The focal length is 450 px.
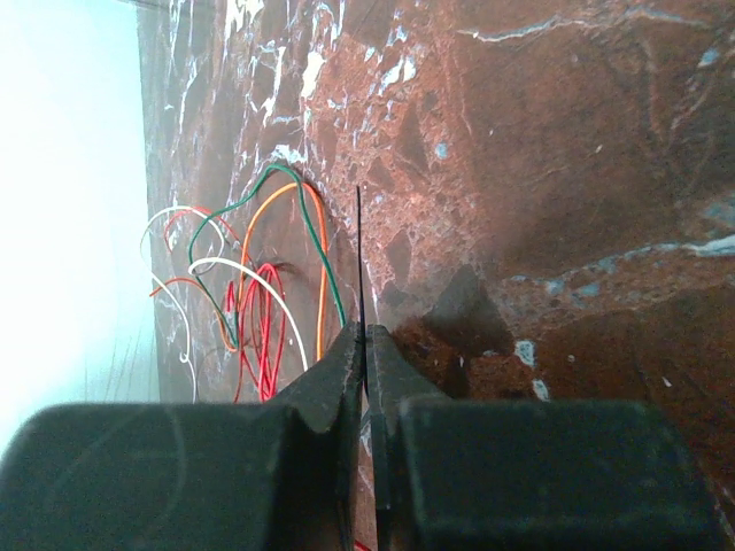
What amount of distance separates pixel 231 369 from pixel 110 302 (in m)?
0.463

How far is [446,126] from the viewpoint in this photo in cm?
12.1

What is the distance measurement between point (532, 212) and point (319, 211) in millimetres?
102

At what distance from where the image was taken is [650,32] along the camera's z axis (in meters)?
0.077

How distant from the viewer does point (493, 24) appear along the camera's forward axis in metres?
0.106

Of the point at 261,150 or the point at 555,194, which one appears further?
the point at 261,150

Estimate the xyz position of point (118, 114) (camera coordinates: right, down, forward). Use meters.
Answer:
(-0.385, -0.252, 0.682)

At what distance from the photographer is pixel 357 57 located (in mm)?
157

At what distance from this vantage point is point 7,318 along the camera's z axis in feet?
1.996

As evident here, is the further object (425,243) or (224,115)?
(224,115)

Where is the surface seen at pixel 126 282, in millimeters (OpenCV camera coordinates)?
(-373, 6, 685)

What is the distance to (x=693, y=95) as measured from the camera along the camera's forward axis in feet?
0.235

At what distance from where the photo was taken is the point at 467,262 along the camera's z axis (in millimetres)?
116

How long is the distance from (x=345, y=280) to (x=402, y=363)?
7.3cm

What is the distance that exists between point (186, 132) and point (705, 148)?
420 millimetres

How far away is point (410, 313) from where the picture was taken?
5.44 inches

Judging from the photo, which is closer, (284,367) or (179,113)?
(284,367)

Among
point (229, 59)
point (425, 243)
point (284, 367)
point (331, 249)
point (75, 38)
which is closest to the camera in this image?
point (425, 243)

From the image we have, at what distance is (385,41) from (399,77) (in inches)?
0.59

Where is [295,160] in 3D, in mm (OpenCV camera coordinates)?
(-34, -54, 206)

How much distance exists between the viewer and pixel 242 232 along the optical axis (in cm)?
27.8

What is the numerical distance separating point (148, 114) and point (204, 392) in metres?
0.435

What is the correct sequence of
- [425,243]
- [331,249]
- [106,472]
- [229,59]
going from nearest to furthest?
[106,472]
[425,243]
[331,249]
[229,59]
